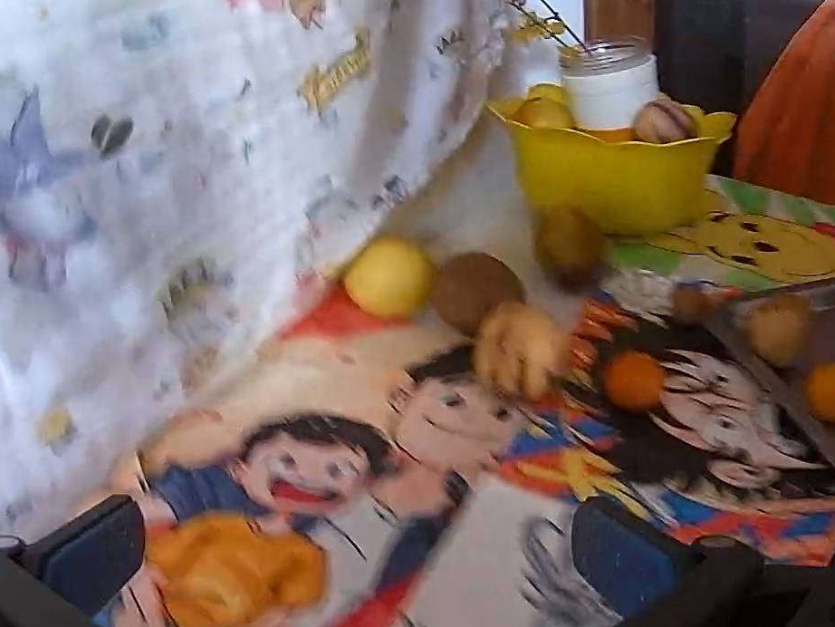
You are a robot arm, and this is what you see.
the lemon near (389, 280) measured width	5.3 cm
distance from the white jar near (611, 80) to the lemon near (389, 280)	24.4 cm
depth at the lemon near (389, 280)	41.7 cm
